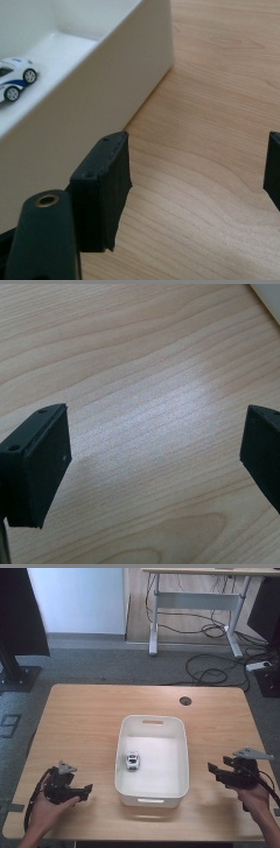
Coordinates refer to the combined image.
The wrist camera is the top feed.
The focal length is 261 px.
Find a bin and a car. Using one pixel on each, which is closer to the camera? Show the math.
Bin: at (101, 81), depth ≈ 16.5 cm
Car: at (0, 80), depth ≈ 24.7 cm
Compare the depths: 16.5 < 24.7
Closer: bin
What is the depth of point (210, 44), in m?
0.285
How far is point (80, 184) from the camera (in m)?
0.069
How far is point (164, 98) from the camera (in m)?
0.246
